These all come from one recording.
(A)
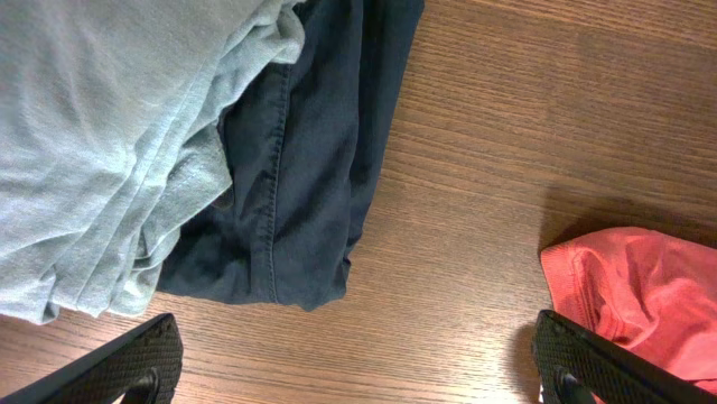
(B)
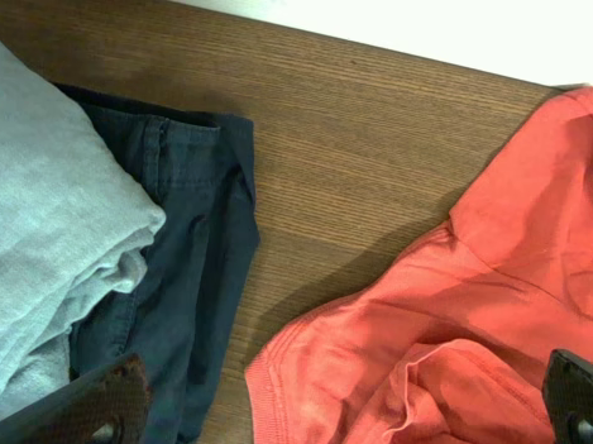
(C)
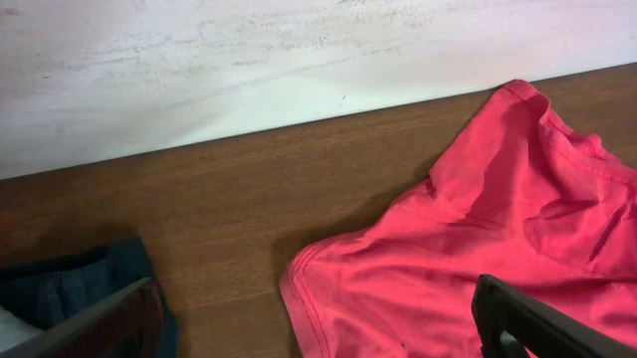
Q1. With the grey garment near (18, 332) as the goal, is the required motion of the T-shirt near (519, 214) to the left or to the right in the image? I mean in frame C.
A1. left

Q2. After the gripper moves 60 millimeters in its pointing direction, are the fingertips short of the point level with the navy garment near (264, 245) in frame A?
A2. yes

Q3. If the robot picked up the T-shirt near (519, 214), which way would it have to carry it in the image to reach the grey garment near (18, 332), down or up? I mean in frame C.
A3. down

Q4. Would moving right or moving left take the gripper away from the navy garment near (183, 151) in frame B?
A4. right

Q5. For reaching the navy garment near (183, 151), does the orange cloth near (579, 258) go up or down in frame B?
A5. up

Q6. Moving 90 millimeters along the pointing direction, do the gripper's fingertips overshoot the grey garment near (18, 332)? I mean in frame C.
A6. yes

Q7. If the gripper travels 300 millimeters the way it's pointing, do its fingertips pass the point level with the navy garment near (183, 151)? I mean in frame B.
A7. yes

